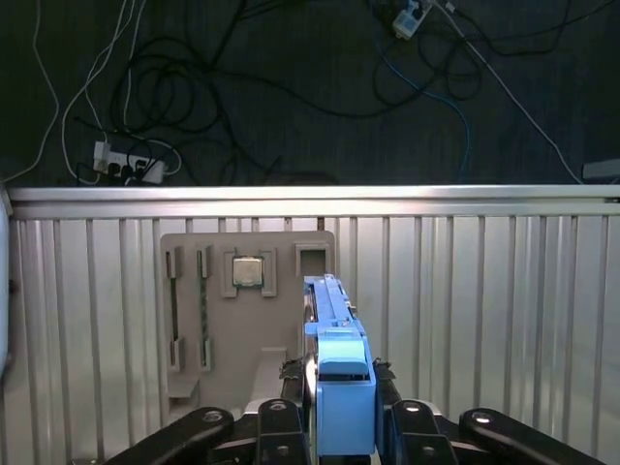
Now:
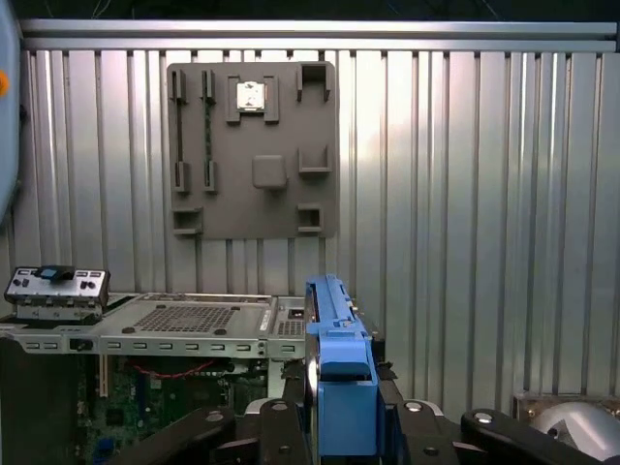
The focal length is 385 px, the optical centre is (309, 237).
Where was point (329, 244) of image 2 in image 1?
hidden
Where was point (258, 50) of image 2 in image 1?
[255, 218]
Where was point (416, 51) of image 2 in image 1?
[418, 216]
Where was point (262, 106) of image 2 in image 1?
[259, 280]
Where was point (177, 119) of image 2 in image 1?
[172, 297]
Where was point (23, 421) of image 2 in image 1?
out of view
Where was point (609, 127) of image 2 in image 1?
[615, 288]
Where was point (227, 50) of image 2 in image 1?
[223, 218]
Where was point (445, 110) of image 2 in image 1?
[448, 275]
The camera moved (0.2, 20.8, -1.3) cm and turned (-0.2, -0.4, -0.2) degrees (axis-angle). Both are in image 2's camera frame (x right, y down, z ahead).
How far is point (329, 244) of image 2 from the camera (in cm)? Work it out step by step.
Match in image 1: hidden, so can't triangulate
Estimated depth ≈ 49.3 cm
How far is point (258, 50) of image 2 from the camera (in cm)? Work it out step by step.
Match in image 1: (255, 218)
Lens distortion: small
Corrected for the turn = (255, 218) rotated by (0.2, 0.4, 0.2) degrees = (258, 216)
Parallax in y = 216 - 50 = 166 px
Pixels from centre = 216 - 237 = -21 px
Depth = (focal length · move down - pixels from centre · move ahead) / parallax = (385 · 20.8 - (-21) · (-1.3)) / 166 = (8008 - 27.3) / 166 = 7980.7 / 166 = 48.1 cm
